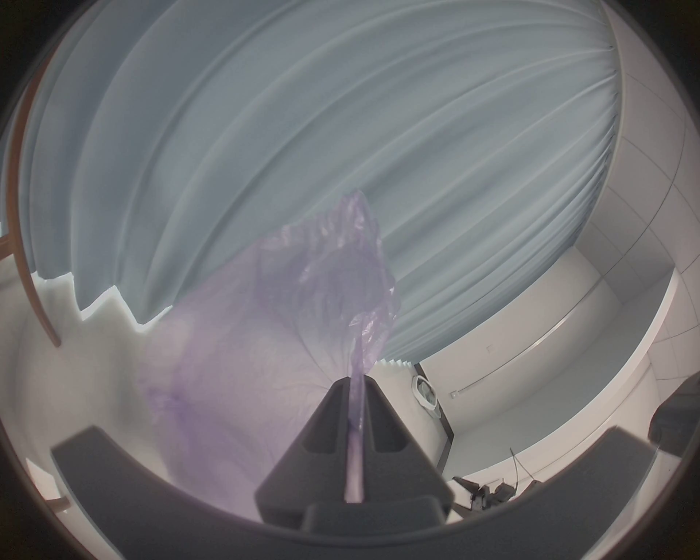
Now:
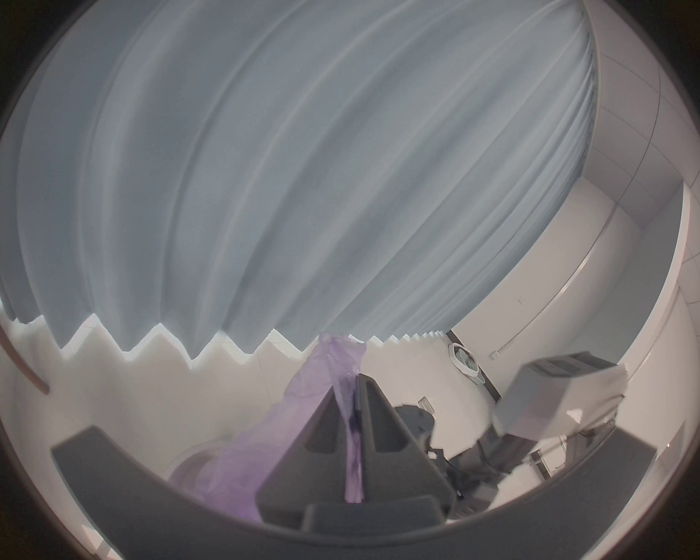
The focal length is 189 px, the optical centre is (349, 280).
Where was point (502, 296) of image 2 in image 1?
[472, 341]
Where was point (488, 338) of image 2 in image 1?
[452, 378]
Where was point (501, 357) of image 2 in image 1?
[461, 397]
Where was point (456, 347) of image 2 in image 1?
[420, 379]
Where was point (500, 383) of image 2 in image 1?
[454, 421]
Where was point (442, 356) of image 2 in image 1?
[404, 385]
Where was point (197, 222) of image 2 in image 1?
[231, 253]
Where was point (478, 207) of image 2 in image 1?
[451, 270]
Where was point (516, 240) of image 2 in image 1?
[491, 296]
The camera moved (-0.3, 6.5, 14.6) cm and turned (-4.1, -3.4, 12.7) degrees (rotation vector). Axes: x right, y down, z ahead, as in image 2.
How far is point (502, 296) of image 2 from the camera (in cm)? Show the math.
Match in image 1: (472, 341)
Lens distortion: too large to triangulate
Estimated depth ~ 169.1 cm
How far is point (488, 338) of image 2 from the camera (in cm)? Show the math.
Match in image 1: (452, 378)
Lens distortion: too large to triangulate
Estimated depth ~ 176.5 cm
